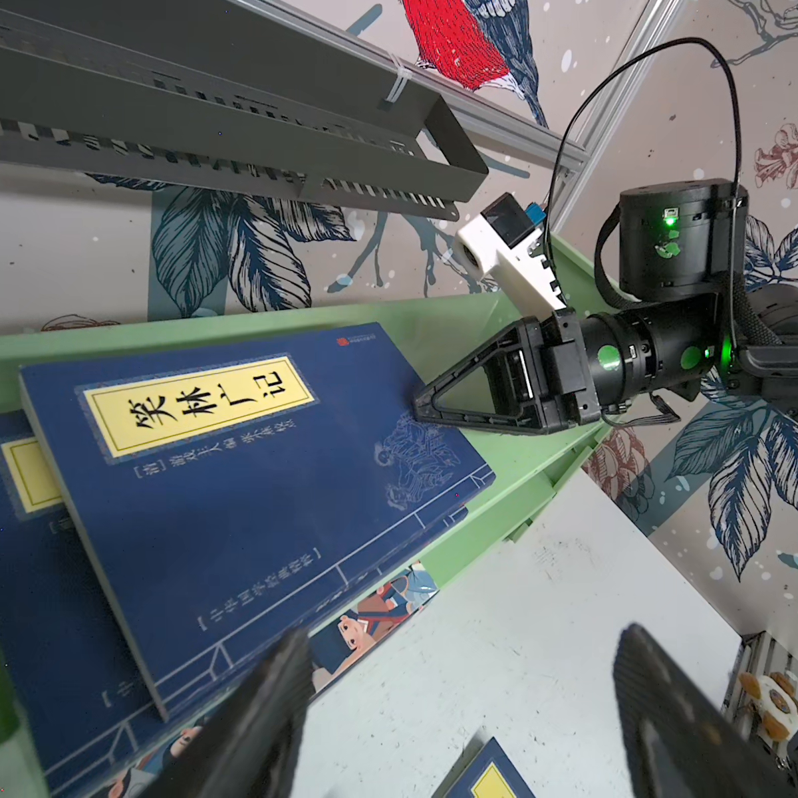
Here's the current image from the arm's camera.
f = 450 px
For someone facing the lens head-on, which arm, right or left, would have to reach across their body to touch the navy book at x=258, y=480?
Left.

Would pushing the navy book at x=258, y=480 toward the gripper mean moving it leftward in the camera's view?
No.

